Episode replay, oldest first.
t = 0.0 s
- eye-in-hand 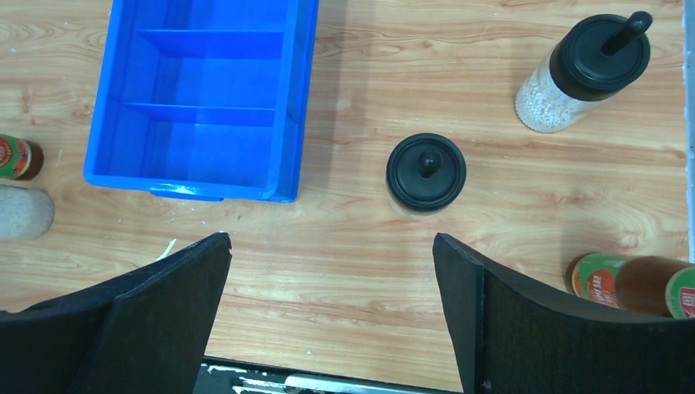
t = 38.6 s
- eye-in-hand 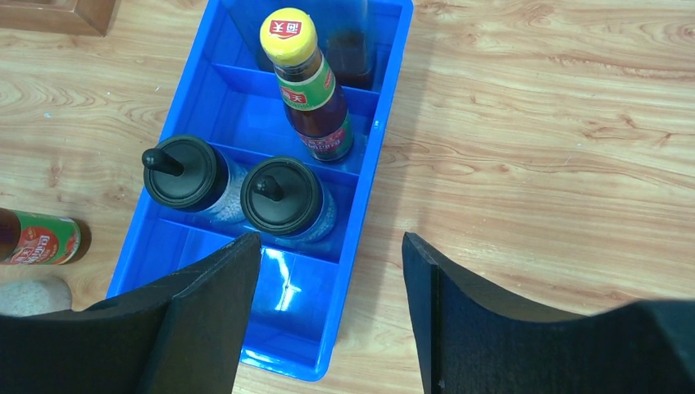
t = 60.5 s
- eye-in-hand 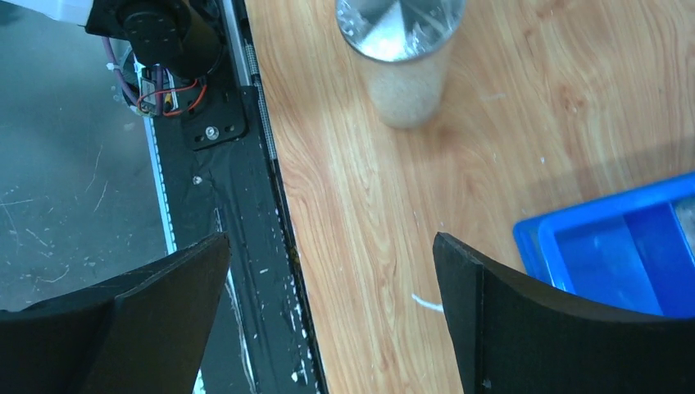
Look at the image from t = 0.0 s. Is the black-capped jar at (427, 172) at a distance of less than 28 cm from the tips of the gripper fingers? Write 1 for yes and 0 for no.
1

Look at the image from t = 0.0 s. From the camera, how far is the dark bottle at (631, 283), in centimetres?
It's 25.3 cm away.

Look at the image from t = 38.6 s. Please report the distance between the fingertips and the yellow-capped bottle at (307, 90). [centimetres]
The gap is 13.2 cm.

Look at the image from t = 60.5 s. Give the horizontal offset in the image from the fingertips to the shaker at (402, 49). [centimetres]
It comes to 3.6 cm to the right.

